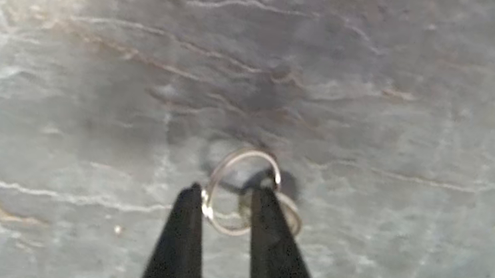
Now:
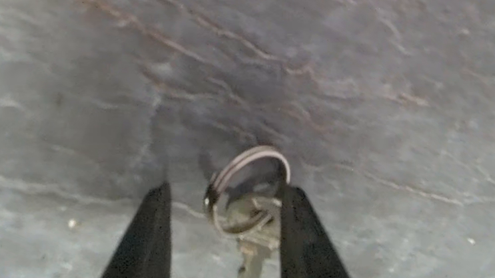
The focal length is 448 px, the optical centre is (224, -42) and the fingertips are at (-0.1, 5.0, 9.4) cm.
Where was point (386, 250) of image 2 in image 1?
[410, 242]
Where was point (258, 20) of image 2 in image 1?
[238, 40]
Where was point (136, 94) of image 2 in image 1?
[149, 113]
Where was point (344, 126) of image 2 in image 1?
[338, 124]
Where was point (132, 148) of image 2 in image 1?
[154, 160]
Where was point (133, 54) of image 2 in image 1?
[141, 80]
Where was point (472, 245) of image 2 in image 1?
out of view
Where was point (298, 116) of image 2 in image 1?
[293, 119]
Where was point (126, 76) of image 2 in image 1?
[138, 99]
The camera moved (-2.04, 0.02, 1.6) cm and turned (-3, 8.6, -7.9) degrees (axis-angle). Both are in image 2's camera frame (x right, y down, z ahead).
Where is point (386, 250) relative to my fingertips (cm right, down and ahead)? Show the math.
Same point in image 1: (410, 242)
Lens distortion: small
Without the rotation = (410, 242) rotated by (3, -8.6, 7.9) degrees = (296, 216)
Shift in x = 296 - 386 = -90 px
Pixels from centre = 296 - 224 = 72 px
Depth = (focal length * move right - pixels from centre * move ahead) / shift = (448 * (-2.04) - 72 * 1.6) / (-90) = (-913.92 - 115.2) / (-90) = -1029.12 / (-90) = 11.4 cm
Right of the camera ~ 4.1 cm
Down from the camera ~ 7.0 cm
Offset = (right, down, depth) - fingertips = (4.1, 7.0, 11.4) - (-0.1, 5.0, 9.4) = (4.2, 2.0, 2.0) cm
Between the fingers? no
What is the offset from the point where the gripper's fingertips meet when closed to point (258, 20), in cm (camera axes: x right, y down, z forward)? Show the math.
Same point in image 1: (238, 40)
Lens distortion: small
Without the rotation = (238, 40) rotated by (3, -8.6, 7.9) degrees = (161, 13)
Shift in x = 161 - 258 = -97 px
Pixels from centre = 161 - 224 = -63 px
Depth = (focal length * move right - pixels from centre * move ahead) / shift = (448 * (-2.04) - (-63) * 1.6) / (-97) = (-913.92 - (-100.8)) / (-97) = -813.12 / (-97) = 8.4 cm
Right of the camera = (x - centre x) * depth / focal length = (258 - 224) * 8.4 / 448 = 0.6 cm
Down from the camera = (y - centre y) * depth / focal length = (20 - (-42)) * 8.4 / 448 = 1.2 cm
Offset = (right, down, depth) - fingertips = (0.6, 1.2, 8.4) - (-0.1, 5.0, 9.4) = (0.7, -3.8, -1.0) cm
Between the fingers? no
